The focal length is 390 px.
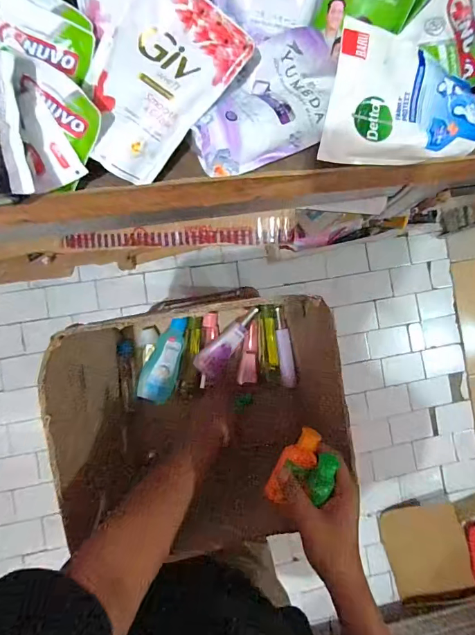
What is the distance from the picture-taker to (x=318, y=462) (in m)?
0.455

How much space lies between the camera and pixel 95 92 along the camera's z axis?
408 mm

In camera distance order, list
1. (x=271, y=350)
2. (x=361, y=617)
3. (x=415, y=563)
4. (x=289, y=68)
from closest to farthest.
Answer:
(x=361, y=617), (x=289, y=68), (x=271, y=350), (x=415, y=563)

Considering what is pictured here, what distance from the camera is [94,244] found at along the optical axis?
657 millimetres

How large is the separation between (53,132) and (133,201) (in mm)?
106

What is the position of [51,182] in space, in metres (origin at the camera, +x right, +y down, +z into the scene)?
(-0.197, -0.145, 0.423)

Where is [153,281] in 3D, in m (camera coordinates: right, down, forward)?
(-0.262, -0.116, 1.249)

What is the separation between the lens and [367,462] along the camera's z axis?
1274 millimetres

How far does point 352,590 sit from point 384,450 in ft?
3.110

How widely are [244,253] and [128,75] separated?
2.775 feet

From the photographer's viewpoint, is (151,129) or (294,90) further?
(294,90)

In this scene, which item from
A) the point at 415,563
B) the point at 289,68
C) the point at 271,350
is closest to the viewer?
the point at 289,68

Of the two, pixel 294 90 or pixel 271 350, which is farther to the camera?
pixel 271 350

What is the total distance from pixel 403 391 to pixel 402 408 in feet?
0.185

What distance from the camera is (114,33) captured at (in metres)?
0.401

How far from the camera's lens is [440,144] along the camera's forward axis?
428mm

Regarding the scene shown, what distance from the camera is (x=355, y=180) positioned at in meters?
0.475

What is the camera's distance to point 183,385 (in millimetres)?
772

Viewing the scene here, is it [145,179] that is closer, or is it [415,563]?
[145,179]

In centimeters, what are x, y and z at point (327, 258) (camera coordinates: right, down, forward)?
(29.8, -19.7, 126.0)

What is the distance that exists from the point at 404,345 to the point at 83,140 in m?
1.154

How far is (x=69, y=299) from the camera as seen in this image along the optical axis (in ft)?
4.105

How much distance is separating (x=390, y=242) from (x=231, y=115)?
0.984m
